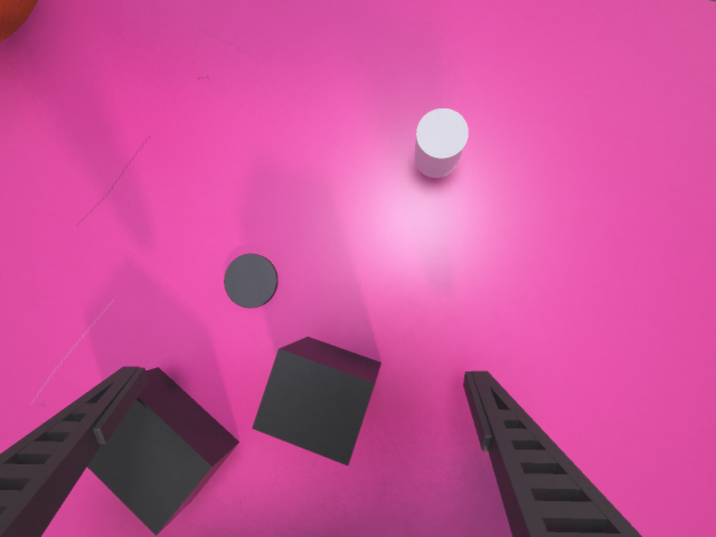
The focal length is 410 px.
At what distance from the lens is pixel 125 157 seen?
0.147m

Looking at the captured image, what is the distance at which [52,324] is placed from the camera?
14.6 centimetres

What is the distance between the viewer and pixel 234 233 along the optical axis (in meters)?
0.141

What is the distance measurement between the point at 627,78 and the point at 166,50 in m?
0.156

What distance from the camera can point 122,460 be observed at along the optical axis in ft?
0.387

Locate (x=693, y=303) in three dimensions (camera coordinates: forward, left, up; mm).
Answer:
(124, -101, -11)

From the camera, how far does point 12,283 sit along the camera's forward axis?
0.149 m

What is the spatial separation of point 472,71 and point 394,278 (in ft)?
0.240

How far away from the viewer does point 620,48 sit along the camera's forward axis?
132mm

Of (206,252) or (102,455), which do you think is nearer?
(102,455)

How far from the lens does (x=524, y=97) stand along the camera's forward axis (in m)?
0.134

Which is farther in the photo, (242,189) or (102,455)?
(242,189)

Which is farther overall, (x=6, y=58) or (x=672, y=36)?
(x=6, y=58)

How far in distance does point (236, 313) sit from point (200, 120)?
6.9 centimetres

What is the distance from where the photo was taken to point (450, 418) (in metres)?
0.130

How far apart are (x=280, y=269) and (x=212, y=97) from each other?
0.066 metres

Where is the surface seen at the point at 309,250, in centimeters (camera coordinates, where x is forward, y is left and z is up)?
(13.8, 1.6, 0.6)
